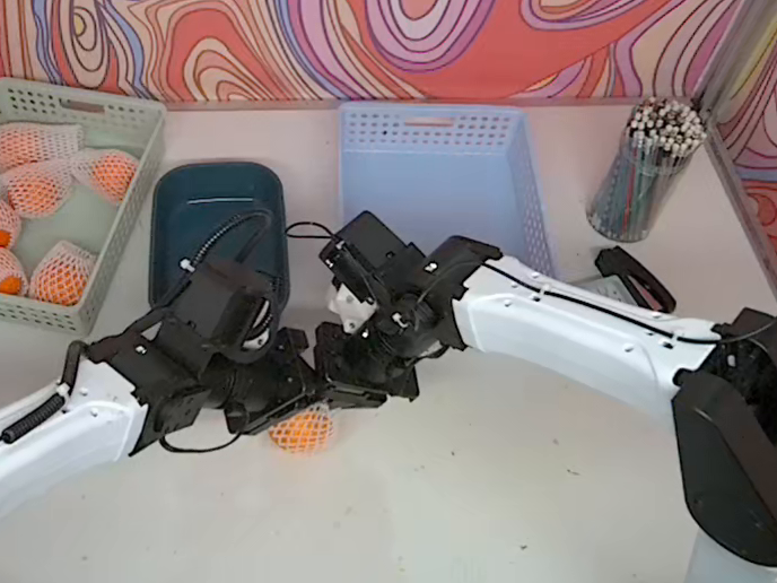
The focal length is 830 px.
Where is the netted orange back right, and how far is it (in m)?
(108, 172), 1.071 m
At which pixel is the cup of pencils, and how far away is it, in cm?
(661, 136), 94.0 cm
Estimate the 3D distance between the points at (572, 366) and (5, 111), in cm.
87.2
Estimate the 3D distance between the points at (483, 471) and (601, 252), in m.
0.330
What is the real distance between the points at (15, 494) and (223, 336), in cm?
21.4
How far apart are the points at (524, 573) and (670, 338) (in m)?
0.429
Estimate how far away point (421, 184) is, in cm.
114.1
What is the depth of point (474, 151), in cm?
115.4
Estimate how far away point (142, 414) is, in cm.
58.5
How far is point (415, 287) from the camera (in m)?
0.640
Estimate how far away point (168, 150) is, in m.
1.179
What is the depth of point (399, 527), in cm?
85.7
